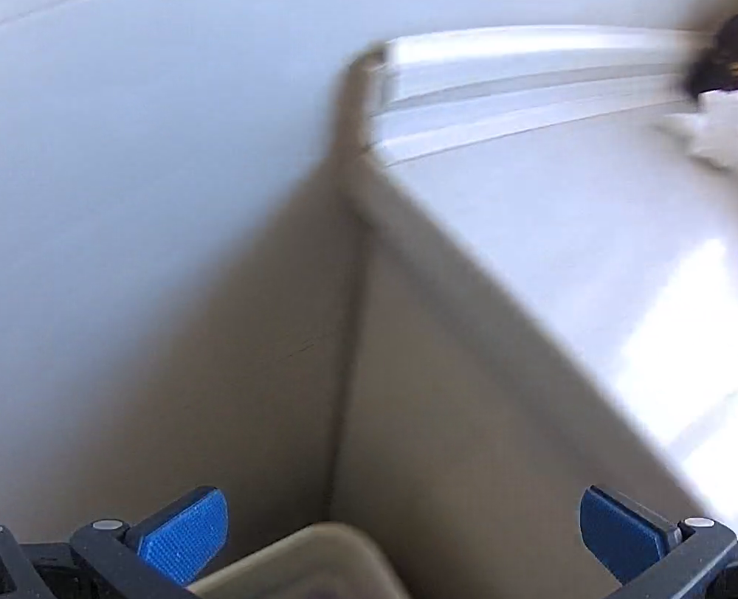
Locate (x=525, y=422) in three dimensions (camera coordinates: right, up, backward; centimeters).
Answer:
(8.0, -6.2, -26.6)

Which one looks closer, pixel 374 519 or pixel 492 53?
pixel 492 53

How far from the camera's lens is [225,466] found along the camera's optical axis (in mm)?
422

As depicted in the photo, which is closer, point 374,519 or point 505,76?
point 505,76

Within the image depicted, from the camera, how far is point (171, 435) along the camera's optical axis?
1.138ft

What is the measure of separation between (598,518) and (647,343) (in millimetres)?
124

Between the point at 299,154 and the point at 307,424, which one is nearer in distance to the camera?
the point at 299,154

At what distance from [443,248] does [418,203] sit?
0.026 metres

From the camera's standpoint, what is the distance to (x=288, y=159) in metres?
0.258

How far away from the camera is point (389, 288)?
33.4 cm

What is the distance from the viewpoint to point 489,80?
28.3cm

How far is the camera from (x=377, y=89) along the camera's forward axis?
0.244m

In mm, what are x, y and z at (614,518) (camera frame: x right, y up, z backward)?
(54, -48, -104)

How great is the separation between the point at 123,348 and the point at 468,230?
18.6 centimetres

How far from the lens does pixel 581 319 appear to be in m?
0.214

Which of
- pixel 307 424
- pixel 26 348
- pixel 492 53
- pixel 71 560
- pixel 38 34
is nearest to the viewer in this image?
pixel 71 560

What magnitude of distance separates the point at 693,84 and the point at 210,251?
1.497 feet

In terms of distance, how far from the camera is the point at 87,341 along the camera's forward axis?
24.8 centimetres

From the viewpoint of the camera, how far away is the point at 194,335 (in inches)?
11.77

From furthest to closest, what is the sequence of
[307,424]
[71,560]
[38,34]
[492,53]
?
1. [307,424]
2. [492,53]
3. [38,34]
4. [71,560]

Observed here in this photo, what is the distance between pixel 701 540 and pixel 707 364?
16.1cm

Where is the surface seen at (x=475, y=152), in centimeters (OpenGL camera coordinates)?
(5.7, 8.2, -28.8)

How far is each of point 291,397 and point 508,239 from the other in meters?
0.237
